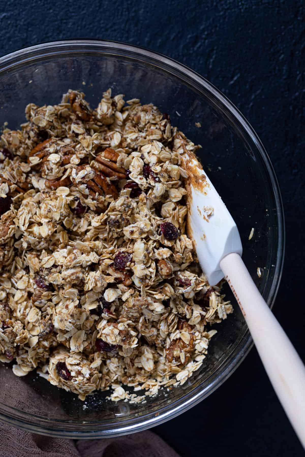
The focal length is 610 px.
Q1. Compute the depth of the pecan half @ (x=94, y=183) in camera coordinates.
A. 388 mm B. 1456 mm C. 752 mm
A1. A

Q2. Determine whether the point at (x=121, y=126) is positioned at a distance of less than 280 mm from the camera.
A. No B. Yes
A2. A

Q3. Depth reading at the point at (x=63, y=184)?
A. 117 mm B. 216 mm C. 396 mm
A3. C

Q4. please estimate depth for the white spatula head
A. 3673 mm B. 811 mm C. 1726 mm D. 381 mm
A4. D

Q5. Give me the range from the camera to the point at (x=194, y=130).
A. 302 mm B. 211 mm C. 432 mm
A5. C

